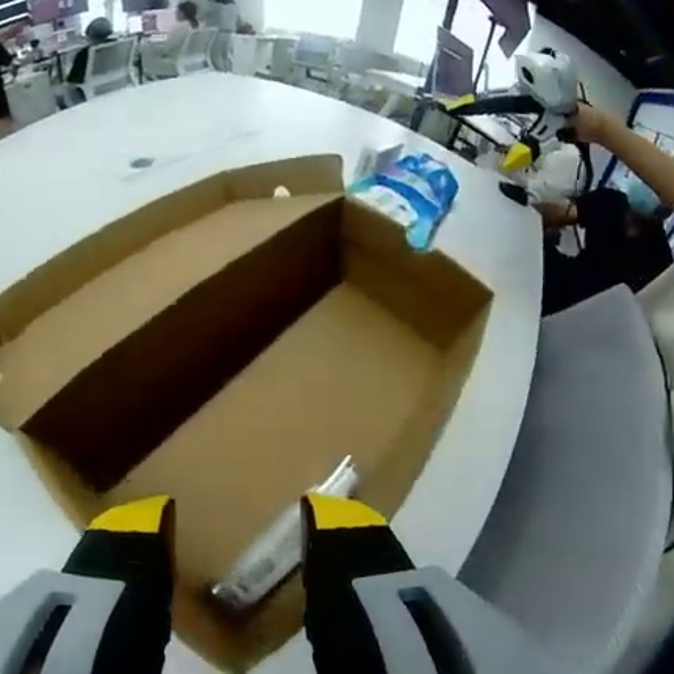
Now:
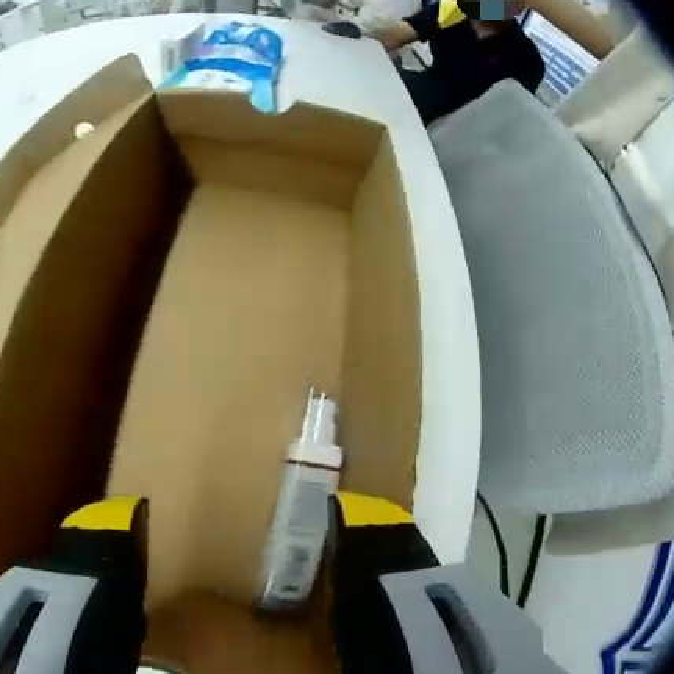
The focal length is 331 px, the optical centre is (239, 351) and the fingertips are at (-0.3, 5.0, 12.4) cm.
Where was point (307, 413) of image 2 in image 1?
[335, 473]
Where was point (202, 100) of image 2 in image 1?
[373, 218]
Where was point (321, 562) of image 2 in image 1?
[287, 575]
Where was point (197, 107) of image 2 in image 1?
[368, 222]
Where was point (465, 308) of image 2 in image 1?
[494, 457]
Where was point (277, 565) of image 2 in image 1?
[245, 566]
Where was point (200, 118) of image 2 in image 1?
[366, 231]
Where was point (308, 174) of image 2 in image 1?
[424, 308]
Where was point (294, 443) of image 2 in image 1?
[314, 488]
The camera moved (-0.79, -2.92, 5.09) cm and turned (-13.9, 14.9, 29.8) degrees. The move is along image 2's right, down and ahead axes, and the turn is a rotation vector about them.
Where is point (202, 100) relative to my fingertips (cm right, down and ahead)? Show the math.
Same point in image 1: (373, 218)
Lens distortion: too large to triangulate
Estimated depth ≈ 16.4 cm
Right of the camera ≈ -2.3 cm
Down from the camera ≈ -15.8 cm
From the fingertips = (right, down, depth) - fingertips = (-2.3, -15.8, 16.4) - (-0.3, 5.0, 12.4) = (-2.0, -20.8, 4.0) cm
Would closing now pinch that exact spot? no
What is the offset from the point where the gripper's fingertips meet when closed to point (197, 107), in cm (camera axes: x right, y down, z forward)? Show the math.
Same point in image 1: (368, 222)
Lens distortion: too large to triangulate
Estimated depth ≈ 16.8 cm
Right of the camera ≈ -2.6 cm
Down from the camera ≈ -15.6 cm
From the fingertips = (right, down, depth) - fingertips = (-2.6, -15.6, 16.8) - (-0.3, 5.0, 12.4) = (-2.3, -20.6, 4.4) cm
Would closing now pinch that exact spot? no
